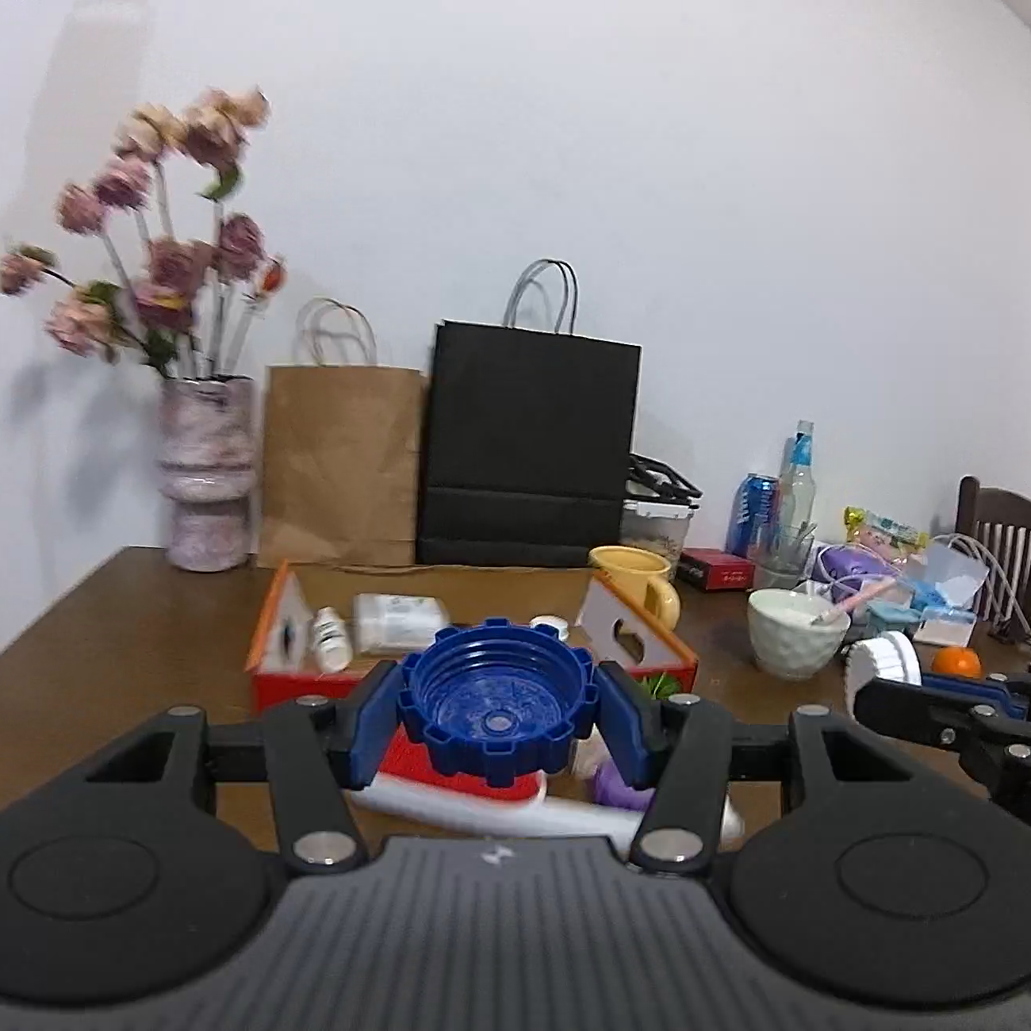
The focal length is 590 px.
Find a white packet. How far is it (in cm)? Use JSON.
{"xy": [399, 619], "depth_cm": 53.3}
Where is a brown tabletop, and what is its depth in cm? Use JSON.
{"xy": [108, 635], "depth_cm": 49.2}
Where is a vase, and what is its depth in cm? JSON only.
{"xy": [207, 476], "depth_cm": 64.4}
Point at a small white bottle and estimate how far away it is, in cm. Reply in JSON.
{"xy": [331, 637], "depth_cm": 50.8}
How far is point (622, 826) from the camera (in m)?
0.324
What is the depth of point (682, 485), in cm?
81.2
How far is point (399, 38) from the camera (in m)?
0.626
